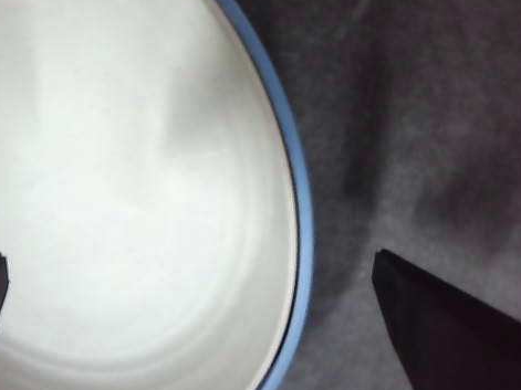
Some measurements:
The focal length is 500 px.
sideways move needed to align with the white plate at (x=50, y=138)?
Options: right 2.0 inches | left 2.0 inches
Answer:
left 2.0 inches
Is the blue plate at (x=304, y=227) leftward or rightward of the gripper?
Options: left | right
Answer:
right
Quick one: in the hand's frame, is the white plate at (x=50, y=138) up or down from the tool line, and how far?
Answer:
up 0.4 inches
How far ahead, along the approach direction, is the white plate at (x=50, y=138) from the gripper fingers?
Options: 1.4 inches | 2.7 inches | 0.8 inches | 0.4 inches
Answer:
2.7 inches
